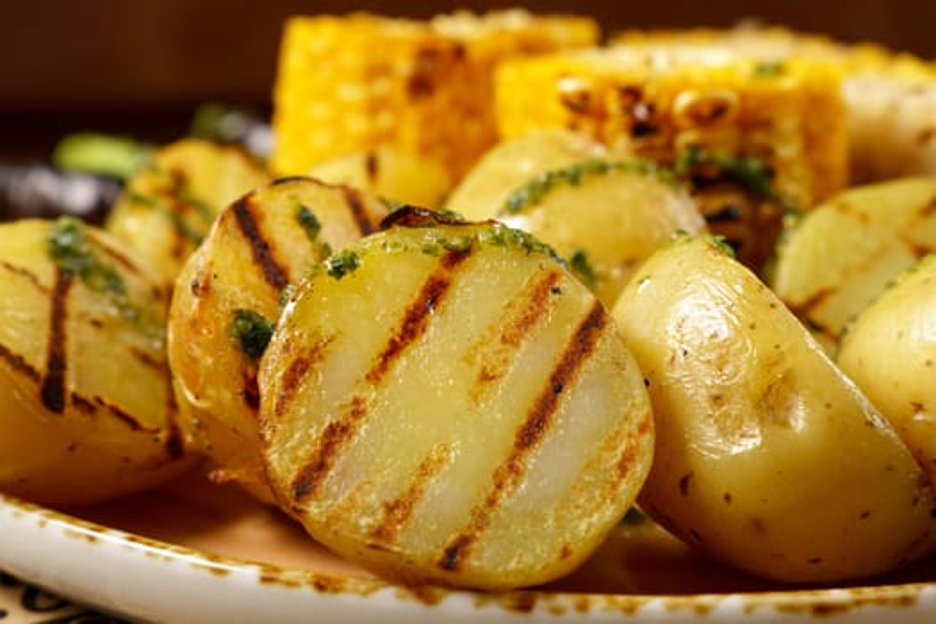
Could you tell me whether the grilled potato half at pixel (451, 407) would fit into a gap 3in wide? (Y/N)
Y
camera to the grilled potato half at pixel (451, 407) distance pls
8.2in.
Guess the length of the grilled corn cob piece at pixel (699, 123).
Best guess, 2.3in.
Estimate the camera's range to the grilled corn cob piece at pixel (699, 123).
Roughly 12.5in.
